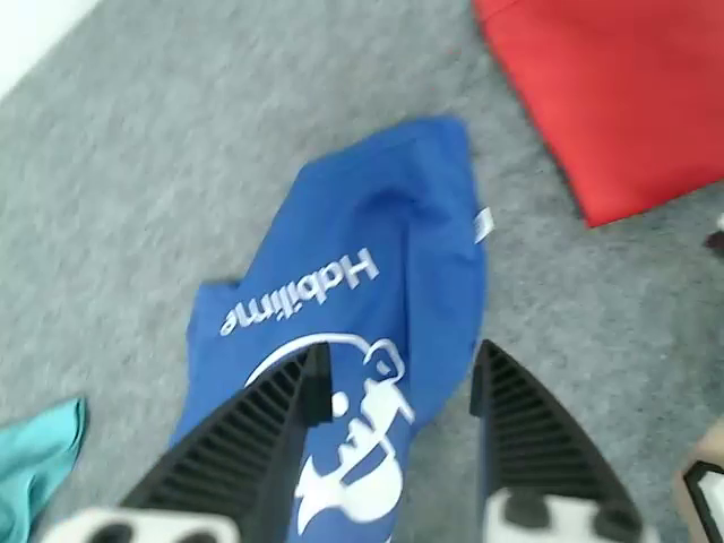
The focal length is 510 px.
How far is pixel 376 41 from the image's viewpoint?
0.356 m

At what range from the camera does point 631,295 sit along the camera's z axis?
301 millimetres

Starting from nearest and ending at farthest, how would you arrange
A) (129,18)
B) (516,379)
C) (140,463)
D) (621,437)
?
(516,379)
(621,437)
(140,463)
(129,18)

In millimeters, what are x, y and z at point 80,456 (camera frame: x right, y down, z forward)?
(-178, 117, 326)

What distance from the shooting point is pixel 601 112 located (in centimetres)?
29.6

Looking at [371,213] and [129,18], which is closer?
[371,213]

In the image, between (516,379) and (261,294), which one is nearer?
(516,379)

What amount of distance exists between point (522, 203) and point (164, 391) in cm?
25.6

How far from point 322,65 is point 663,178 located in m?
0.227

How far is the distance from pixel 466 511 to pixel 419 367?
0.284 feet

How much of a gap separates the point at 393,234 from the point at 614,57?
16.6 cm

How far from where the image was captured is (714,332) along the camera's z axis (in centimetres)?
29.1

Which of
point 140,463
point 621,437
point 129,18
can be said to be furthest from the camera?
point 129,18

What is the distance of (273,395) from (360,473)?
0.188m

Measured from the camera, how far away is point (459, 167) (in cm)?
31.0

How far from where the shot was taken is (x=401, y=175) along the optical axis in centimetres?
31.5

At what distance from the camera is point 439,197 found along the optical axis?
1.001ft

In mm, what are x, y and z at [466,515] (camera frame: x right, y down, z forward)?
(60, 138, 290)

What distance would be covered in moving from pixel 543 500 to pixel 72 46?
45.1cm

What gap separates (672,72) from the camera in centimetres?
29.5

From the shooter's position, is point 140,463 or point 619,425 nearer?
point 619,425

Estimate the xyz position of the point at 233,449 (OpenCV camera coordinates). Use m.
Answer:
(-0.023, 0.032, 0.093)

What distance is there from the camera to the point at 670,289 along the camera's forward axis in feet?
0.981
